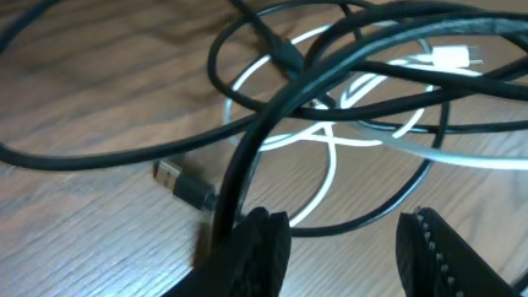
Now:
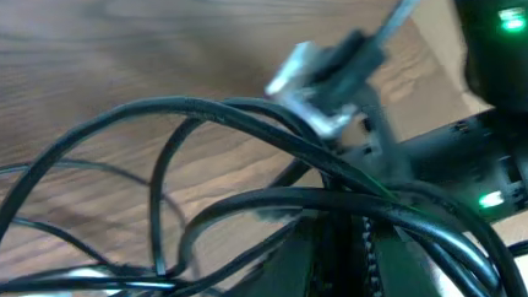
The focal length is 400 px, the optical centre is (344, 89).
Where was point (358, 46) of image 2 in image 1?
moved
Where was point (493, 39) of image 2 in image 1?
moved
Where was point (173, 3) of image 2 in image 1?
out of view
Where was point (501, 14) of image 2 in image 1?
moved
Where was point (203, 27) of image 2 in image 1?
out of view
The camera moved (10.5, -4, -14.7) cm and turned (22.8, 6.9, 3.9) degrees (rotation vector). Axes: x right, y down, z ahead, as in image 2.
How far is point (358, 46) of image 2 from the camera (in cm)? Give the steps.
Same point in image 1: it moved, so can't triangulate
Estimated depth ≈ 18.1 cm
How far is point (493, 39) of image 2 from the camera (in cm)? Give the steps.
Same point in image 1: it moved, so can't triangulate
Estimated depth ≈ 16.8 cm
